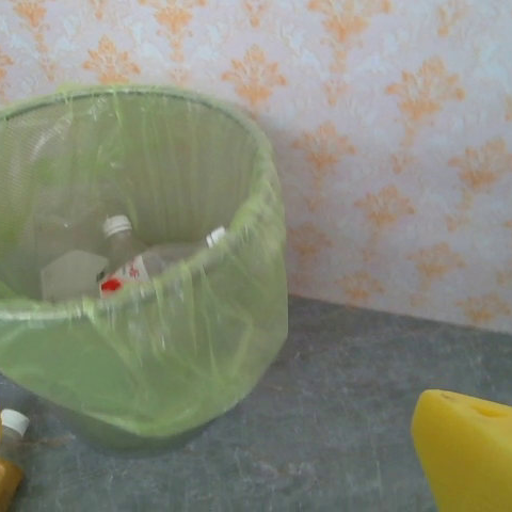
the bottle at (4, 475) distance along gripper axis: 177 millimetres.
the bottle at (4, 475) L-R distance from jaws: 180 millimetres left.
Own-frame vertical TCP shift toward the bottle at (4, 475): Down.
